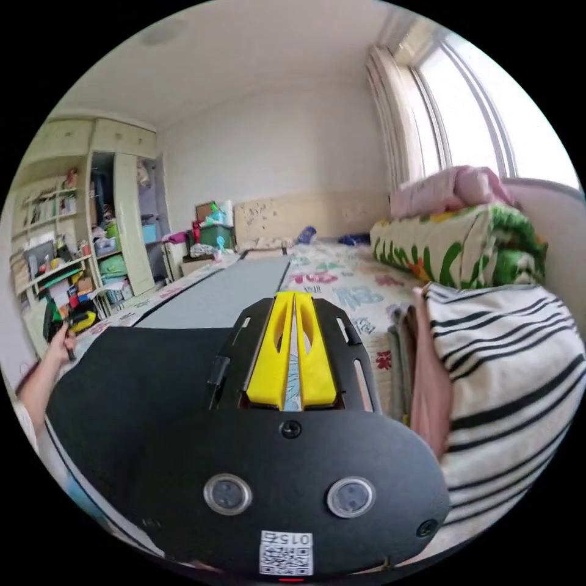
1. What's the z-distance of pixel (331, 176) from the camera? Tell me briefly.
The distance from the camera to pixel (331, 176) is 367 cm.
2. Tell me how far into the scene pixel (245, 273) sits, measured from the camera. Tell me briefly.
Pixel (245, 273) has a depth from the camera of 187 cm.
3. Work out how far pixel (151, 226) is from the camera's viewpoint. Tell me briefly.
Pixel (151, 226) is at a depth of 415 cm.
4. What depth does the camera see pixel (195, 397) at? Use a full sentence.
The distance between the camera and pixel (195, 397) comes out to 43 cm.
